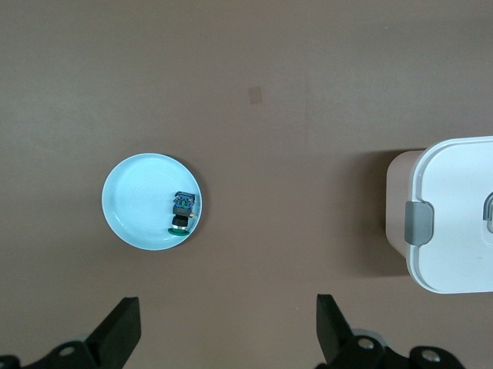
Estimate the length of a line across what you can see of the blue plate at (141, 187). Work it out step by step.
Actual size: about 18.3 cm
Edges: (151, 154), (151, 249)
Apparent size = 249 - 154 = 95 px
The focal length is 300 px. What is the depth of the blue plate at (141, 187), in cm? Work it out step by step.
Depth = focal length * actual size / apparent size = 300 * 18.3 / 95 = 57.8 cm
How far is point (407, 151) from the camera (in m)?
0.546
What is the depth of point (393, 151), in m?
0.569
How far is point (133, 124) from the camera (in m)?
0.550
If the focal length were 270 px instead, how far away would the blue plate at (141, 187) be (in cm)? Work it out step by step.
Depth = focal length * actual size / apparent size = 270 * 18.3 / 95 = 52.0 cm
